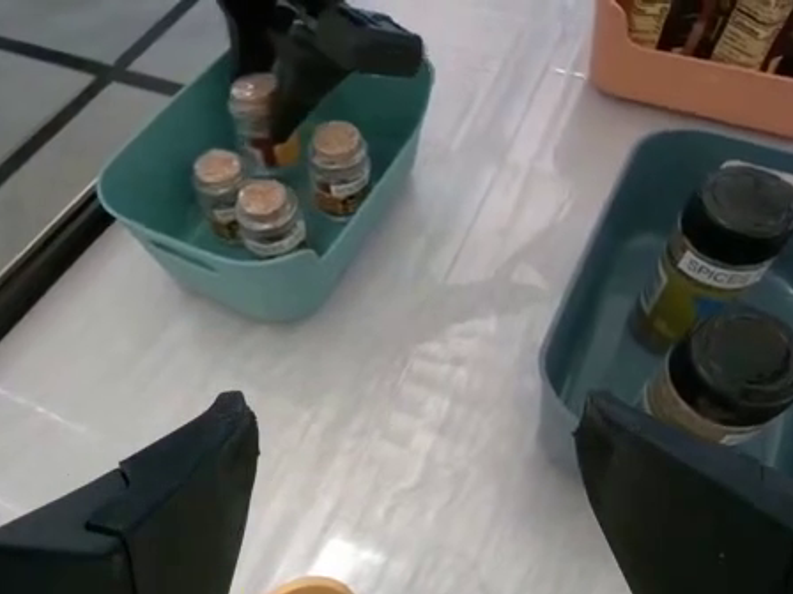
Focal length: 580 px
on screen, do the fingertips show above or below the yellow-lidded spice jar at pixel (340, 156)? In the image, the fingertips are below the yellow-lidded spice jar at pixel (340, 156).
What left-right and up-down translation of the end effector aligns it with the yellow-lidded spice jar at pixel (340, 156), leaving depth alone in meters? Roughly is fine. 0.02 m to the left and 0.03 m up to line up with the yellow-lidded spice jar at pixel (340, 156).
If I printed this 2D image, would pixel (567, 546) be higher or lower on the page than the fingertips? Pixel (567, 546) is lower in the 2D image.
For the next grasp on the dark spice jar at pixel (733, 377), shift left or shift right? Right!
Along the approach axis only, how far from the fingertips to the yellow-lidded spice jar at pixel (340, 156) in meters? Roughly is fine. It's 0.27 m.
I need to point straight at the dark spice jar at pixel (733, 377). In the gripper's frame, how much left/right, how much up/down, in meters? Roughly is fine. The alignment correction needed for the dark spice jar at pixel (733, 377) in the gripper frame is 0.13 m to the right and 0.03 m down.
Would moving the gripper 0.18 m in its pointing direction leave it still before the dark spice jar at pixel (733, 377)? No
